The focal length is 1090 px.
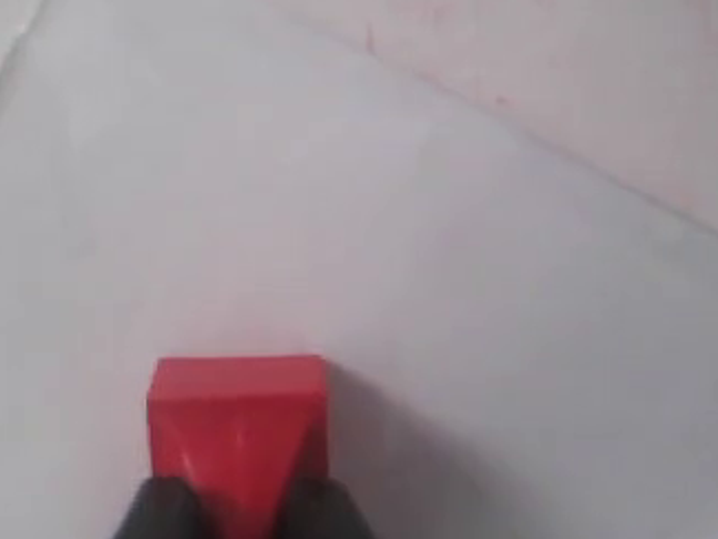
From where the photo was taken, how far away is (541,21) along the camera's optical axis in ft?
0.424

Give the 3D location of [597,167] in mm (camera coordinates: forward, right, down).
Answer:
(130, 27, -12)

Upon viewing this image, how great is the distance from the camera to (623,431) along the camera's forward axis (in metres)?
0.136

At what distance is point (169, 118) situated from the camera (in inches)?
5.02

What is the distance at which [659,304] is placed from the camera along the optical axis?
13.3 cm

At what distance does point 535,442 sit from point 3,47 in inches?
3.09

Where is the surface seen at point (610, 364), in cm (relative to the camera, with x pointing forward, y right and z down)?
(13.4, 3.0, 1.1)

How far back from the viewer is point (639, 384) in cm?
13.5

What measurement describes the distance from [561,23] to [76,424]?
0.245 feet

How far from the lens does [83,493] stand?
0.135 m

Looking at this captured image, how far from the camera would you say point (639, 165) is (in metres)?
0.131

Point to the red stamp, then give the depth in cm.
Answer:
(238, 415), 11.5 cm

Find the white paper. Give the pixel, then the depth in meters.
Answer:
(481, 349), 0.133 meters

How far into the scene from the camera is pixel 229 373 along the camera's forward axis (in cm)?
12.6

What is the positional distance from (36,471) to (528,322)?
6.3 centimetres

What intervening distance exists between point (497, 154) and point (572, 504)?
0.143 ft
